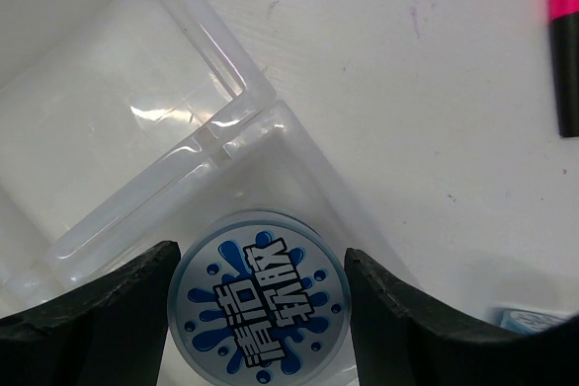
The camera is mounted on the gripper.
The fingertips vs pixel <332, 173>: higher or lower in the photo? Lower.
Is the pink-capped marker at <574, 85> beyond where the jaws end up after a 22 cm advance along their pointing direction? No.
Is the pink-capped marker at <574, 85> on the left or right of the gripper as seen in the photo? Right.
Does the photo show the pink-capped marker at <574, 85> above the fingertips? Yes.
